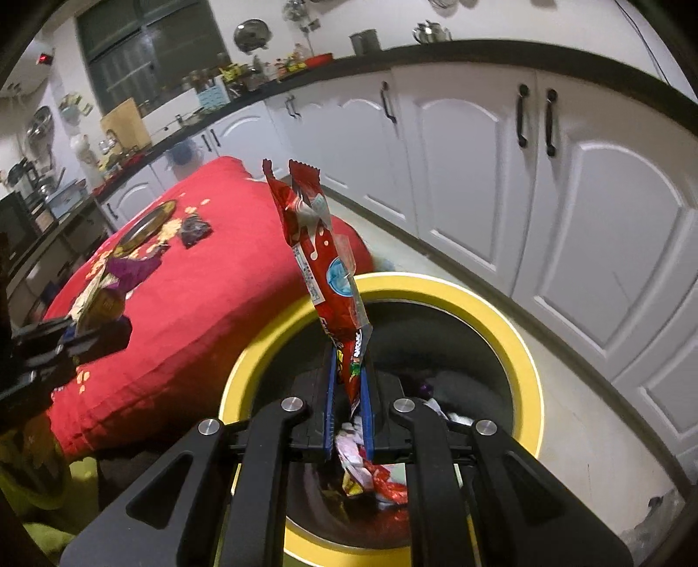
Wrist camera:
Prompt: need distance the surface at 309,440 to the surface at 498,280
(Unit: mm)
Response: It's about 744 mm.

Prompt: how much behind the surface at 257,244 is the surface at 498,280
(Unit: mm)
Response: My estimate is 393 mm.

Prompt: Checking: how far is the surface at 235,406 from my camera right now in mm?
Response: Roughly 212 mm from the viewpoint.

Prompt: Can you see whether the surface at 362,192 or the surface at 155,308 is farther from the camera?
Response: I'd go with the surface at 362,192.

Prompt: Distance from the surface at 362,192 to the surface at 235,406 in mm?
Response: That's roughly 1032 mm.

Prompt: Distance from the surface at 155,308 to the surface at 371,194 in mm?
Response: approx 940 mm

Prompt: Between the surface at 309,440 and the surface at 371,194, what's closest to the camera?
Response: It's the surface at 309,440.

